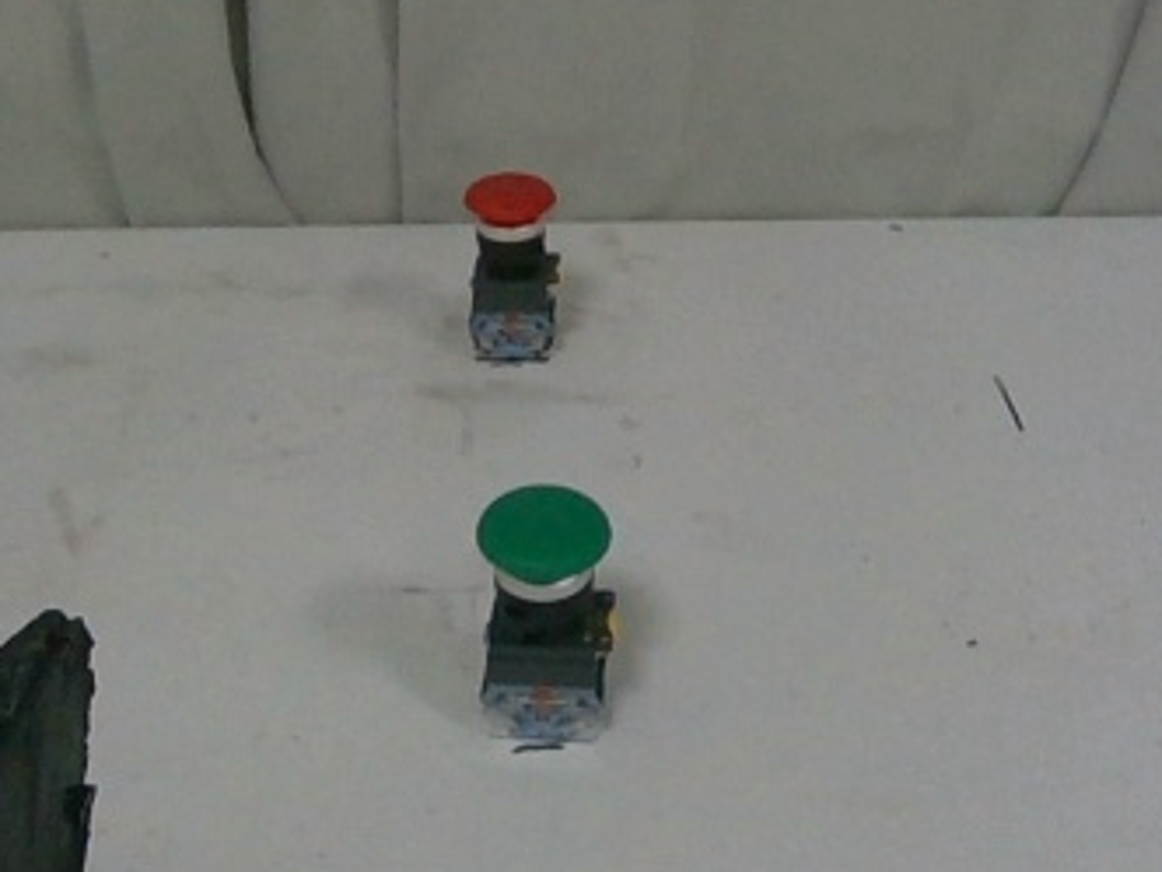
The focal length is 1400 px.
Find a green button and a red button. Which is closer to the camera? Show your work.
Green button: pixel (544, 534), depth ≈ 39.6 cm
Red button: pixel (505, 201), depth ≈ 57.6 cm
Depths: 39.6 < 57.6
Answer: green button
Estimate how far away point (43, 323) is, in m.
0.65
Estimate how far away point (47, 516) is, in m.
0.53
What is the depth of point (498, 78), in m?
0.66
